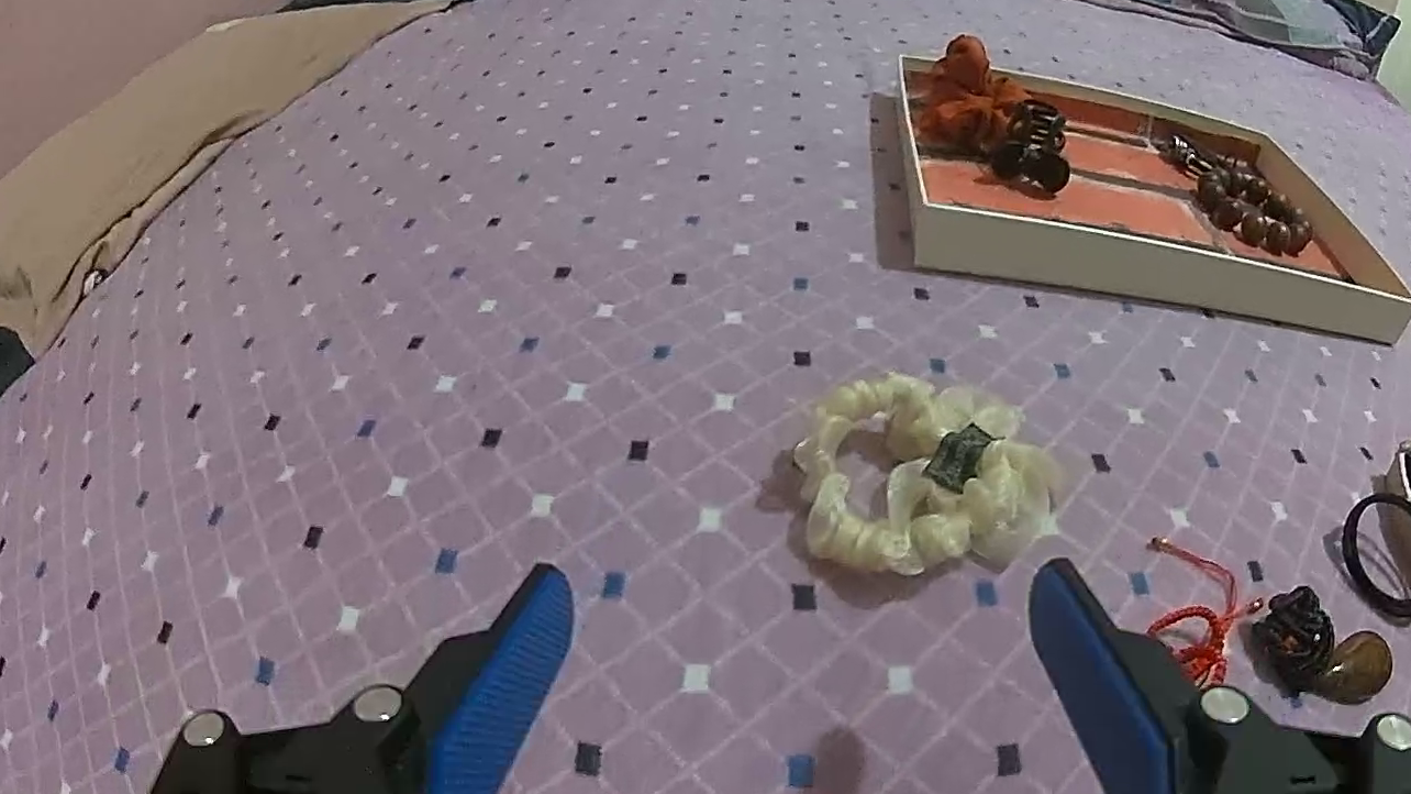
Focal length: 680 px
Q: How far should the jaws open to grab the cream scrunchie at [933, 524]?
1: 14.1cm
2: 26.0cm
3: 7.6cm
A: 3
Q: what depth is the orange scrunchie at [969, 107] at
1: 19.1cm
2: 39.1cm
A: 2
